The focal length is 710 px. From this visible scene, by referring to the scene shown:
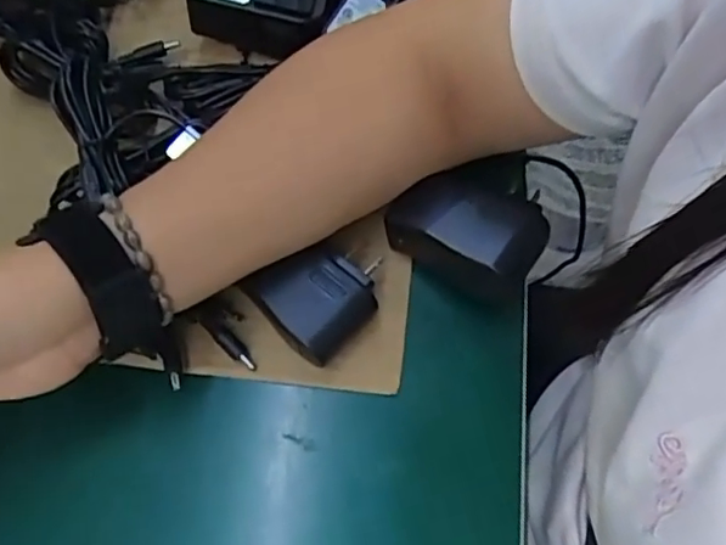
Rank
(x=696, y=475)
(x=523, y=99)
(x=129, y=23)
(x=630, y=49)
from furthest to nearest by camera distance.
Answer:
(x=129, y=23) > (x=523, y=99) > (x=630, y=49) > (x=696, y=475)

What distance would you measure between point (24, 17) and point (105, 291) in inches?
9.47

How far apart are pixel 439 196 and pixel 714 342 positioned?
0.501 feet

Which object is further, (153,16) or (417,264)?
(153,16)

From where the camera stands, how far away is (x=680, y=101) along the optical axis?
0.834 ft

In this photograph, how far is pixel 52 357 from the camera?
26.7 cm

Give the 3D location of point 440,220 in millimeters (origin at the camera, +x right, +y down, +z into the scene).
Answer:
(37, -25, 337)

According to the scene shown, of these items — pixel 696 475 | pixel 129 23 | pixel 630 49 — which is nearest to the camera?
pixel 696 475

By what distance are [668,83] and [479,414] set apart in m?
0.198

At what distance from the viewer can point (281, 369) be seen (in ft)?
1.128

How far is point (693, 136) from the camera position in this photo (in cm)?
23.6

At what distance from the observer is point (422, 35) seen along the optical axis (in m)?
0.319

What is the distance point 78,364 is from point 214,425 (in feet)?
0.320

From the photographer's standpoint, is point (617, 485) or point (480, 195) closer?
point (617, 485)

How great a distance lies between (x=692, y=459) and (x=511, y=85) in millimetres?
177

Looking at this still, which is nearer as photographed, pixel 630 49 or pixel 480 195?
pixel 630 49

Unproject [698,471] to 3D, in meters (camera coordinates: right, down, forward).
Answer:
(0.109, 0.065, 0.232)

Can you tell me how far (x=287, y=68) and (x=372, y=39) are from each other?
0.041 metres

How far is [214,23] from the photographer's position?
384mm

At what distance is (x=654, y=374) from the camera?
253 millimetres

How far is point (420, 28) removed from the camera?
12.56 inches

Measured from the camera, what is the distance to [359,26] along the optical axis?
0.329 metres

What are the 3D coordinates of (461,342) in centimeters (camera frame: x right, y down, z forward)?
(5.2, 3.7, 37.6)
